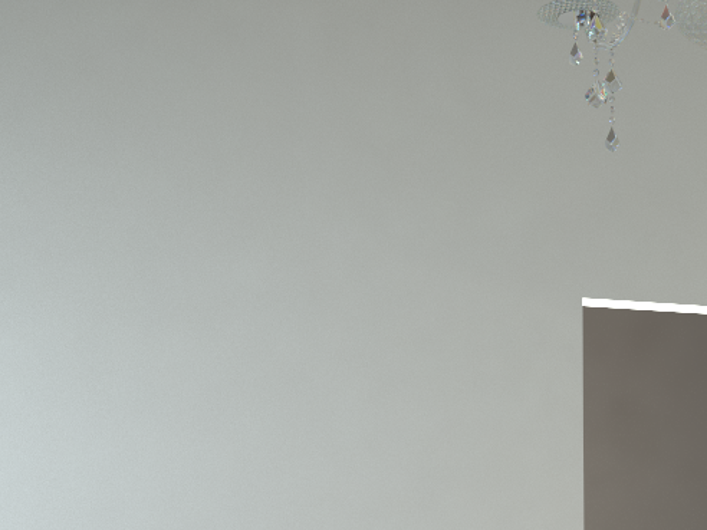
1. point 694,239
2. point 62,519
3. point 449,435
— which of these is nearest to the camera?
point 62,519

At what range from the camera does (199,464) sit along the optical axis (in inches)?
132

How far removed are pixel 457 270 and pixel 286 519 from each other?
0.85 metres

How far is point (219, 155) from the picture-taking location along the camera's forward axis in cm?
353

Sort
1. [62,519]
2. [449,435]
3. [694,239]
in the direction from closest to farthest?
[62,519]
[449,435]
[694,239]

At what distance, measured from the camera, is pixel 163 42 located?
3561 mm

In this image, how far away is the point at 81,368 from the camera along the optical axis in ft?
11.0

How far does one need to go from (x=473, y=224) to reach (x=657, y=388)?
7.00ft

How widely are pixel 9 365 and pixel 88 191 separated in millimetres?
504

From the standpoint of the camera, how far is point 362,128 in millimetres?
3642

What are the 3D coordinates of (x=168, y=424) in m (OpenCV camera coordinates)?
(-0.49, 0.42, 3.36)

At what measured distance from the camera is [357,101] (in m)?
3.65

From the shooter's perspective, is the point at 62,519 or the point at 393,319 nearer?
the point at 62,519

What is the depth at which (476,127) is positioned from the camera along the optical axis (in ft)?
12.2

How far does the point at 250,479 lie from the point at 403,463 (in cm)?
42

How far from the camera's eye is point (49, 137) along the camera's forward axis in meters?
3.44

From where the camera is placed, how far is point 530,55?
3.80 meters

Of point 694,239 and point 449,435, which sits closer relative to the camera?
point 449,435

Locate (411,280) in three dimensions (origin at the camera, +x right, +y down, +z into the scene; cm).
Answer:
(16, 5, 359)

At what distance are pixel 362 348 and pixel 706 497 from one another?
2527mm

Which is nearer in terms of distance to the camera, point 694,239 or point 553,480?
point 553,480

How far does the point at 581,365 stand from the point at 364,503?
75 cm

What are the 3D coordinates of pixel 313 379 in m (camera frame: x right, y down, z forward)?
(-0.11, 0.31, 3.47)
